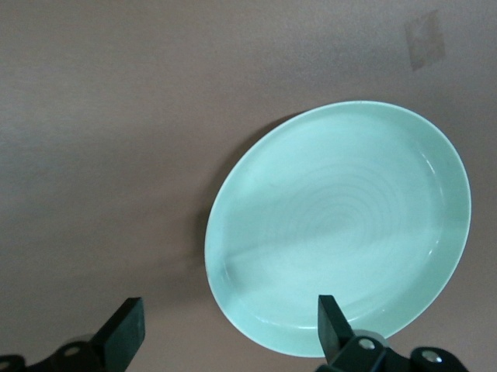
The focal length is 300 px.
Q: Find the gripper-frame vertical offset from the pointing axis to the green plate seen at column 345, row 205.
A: 4.6 centimeters up
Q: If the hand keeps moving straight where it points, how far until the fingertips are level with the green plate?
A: approximately 5.1 centimeters
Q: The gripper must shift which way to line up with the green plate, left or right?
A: right
